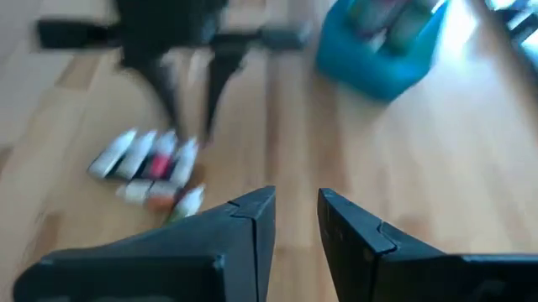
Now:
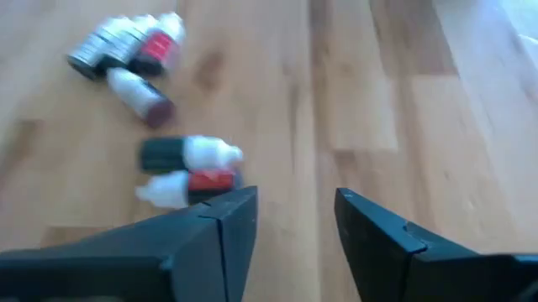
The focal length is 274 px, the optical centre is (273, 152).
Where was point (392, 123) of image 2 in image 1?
[309, 228]
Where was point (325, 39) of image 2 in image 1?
[274, 159]
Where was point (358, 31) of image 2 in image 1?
[295, 155]
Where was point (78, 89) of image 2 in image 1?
[92, 187]
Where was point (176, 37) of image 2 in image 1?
[171, 153]
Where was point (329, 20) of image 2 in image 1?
[278, 144]
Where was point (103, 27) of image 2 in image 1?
[116, 142]
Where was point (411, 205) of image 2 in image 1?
[314, 283]
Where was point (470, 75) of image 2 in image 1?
[356, 195]
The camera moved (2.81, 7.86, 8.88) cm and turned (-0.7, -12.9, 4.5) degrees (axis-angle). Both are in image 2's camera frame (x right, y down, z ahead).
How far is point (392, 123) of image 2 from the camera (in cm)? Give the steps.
Match in image 1: (309, 228)
Lens distortion: small
With the camera's turn undone = (309, 228) rotated by (0.7, 12.9, -4.5) degrees = (381, 223)
Parallax in y = 223 − 123 = 100 px
Pixels from centre = 223 − 152 = 71 px
Depth = (focal length × move down − pixels from centre × move ahead) / parallax = (274 × 7.86 − 71 × 8.88) / 100 = (2153.64 − 630.48) / 100 = 1523.16 / 100 = 15.2 cm
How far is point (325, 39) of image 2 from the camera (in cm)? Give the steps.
Match in image 1: (274, 159)
Lens distortion: small
With the camera's turn undone = (274, 159) rotated by (0.7, 12.9, -4.5) degrees = (337, 153)
Parallax in y = 153 − 39 = 114 px
Pixels from centre = 153 − 152 = 1 px
Depth = (focal length × move down − pixels from centre × move ahead) / parallax = (274 × 7.86 − 1 × 8.88) / 114 = (2153.64 − 8.88) / 114 = 2144.76 / 114 = 18.8 cm
